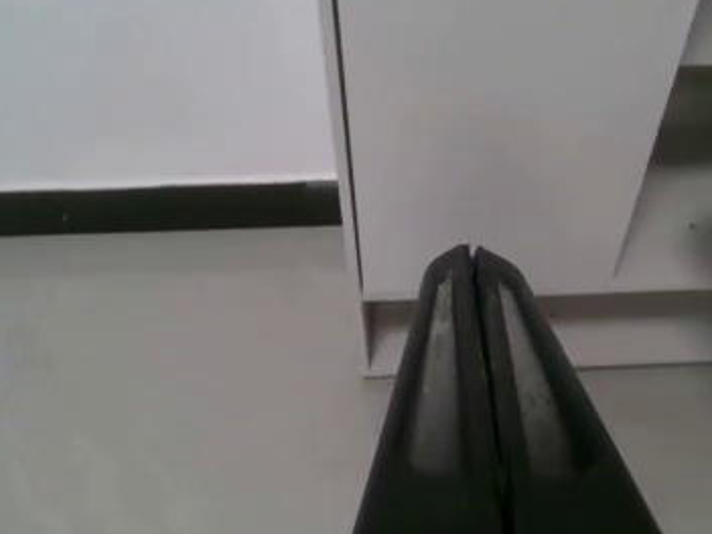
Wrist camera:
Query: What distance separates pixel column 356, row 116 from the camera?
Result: 443 millimeters
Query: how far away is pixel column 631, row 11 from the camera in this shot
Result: 394 millimeters
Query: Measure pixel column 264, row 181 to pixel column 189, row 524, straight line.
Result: 381 millimeters
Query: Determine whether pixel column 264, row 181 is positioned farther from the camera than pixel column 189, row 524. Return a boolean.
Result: true
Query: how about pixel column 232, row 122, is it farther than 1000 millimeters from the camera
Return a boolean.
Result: false
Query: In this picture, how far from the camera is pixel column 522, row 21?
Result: 399 millimeters
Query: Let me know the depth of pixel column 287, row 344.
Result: 701 millimeters
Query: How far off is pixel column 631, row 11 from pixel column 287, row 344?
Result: 458 millimeters
